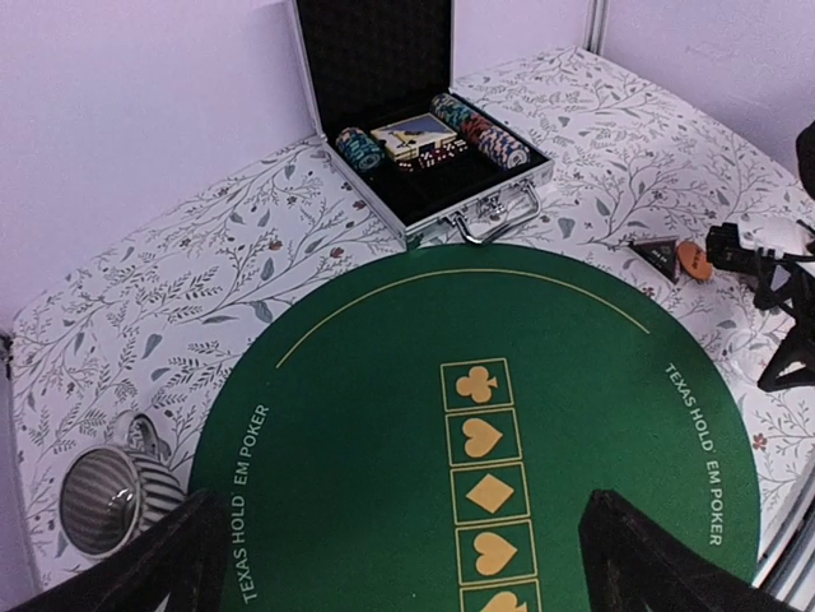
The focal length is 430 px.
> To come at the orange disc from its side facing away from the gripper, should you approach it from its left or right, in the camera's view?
right
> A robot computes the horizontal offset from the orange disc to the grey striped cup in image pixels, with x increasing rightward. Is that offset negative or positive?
negative
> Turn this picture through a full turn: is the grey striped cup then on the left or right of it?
left
